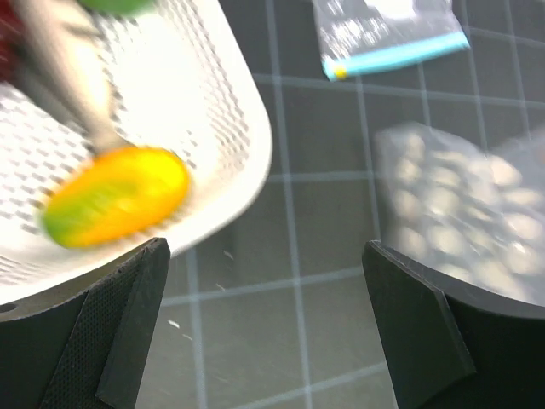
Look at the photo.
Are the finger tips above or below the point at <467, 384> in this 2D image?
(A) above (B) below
A
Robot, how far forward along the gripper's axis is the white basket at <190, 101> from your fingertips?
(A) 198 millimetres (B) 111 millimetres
A
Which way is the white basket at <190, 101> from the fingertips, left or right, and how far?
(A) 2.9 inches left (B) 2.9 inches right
A
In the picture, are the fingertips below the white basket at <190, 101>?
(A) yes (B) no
A
